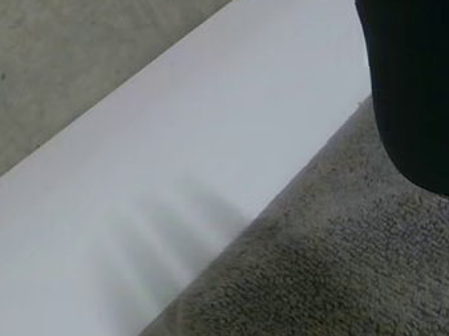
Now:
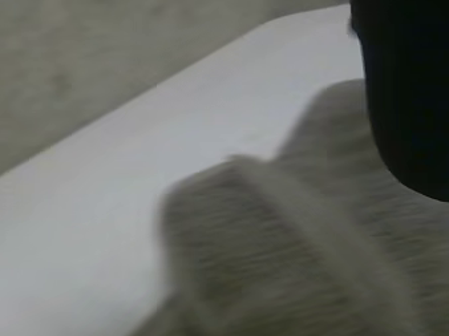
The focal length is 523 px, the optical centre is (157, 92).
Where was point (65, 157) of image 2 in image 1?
out of view
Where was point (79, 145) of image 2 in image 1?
out of view
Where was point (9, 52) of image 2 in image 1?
out of view
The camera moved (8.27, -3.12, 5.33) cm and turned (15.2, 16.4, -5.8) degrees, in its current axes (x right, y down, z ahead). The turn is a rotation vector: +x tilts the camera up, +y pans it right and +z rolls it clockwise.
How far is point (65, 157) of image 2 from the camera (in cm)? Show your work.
Match in image 1: out of view, so can't triangulate
Depth by eye ≈ 64.5 cm
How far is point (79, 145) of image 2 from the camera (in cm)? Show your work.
Match in image 1: out of view, so can't triangulate
Depth by eye ≈ 67.3 cm
